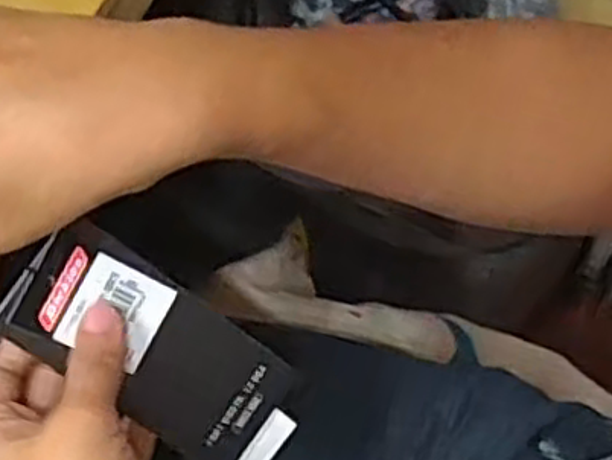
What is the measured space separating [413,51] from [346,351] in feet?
0.853

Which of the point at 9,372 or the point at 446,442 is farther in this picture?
the point at 446,442

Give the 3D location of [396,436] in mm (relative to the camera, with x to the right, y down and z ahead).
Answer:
(45, 101, 466)

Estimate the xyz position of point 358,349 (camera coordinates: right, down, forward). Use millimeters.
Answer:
(29, 65, 521)

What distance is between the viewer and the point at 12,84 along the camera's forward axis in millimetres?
242

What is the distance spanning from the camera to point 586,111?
0.305 m

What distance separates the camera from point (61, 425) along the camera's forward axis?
11.42 inches

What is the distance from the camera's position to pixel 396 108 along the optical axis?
11.11 inches

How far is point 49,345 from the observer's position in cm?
32.8

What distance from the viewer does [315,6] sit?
0.982m

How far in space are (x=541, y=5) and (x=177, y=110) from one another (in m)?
0.627

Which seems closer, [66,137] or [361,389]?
[66,137]

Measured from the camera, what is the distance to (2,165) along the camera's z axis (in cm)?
24.5

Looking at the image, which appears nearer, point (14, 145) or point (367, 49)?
point (14, 145)

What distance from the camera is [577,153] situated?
0.308 meters

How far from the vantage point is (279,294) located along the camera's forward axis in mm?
637

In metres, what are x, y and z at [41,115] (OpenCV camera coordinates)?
(-0.067, -0.029, 0.243)

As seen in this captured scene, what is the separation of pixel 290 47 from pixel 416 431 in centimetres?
24.9

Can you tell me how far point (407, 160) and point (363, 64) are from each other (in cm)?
3.4

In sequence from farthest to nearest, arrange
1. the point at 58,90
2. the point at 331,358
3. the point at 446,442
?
the point at 331,358 → the point at 446,442 → the point at 58,90

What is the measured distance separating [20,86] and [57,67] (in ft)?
0.035

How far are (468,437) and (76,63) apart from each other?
11.42 inches

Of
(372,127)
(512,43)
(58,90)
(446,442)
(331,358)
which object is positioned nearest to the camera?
(58,90)
